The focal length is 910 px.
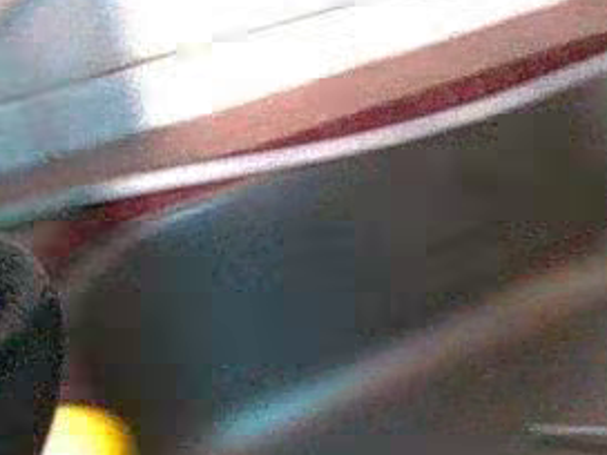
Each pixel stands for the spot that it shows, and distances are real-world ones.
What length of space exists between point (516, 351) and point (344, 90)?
179mm

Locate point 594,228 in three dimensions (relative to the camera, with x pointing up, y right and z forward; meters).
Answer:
(-0.001, 0.174, 0.540)

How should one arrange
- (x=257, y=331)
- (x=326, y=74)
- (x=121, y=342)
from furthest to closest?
1. (x=326, y=74)
2. (x=257, y=331)
3. (x=121, y=342)

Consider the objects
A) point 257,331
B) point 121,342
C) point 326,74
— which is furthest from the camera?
point 326,74

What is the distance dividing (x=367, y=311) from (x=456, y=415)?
7.3 cm

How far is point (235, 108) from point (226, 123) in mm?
22

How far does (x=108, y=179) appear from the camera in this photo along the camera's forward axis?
44.0 centimetres

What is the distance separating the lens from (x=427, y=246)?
0.49 m

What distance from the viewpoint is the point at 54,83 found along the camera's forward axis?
0.46 metres

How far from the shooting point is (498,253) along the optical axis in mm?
518

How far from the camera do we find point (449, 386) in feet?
1.64

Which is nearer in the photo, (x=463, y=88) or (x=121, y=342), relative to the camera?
(x=121, y=342)

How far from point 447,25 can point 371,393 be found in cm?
23.1

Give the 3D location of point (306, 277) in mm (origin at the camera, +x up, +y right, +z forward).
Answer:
(-26, 2, 463)

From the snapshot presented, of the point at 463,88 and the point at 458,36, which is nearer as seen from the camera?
the point at 463,88

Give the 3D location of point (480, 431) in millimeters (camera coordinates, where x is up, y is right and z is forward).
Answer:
(-107, 93, 469)

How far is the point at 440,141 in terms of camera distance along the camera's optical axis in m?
0.47

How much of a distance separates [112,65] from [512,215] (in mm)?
235

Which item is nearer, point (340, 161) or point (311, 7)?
point (340, 161)

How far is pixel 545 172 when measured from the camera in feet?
1.67

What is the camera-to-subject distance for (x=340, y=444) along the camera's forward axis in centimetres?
47.0

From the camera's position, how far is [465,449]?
0.46m

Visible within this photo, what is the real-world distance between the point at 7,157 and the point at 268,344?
16.7cm
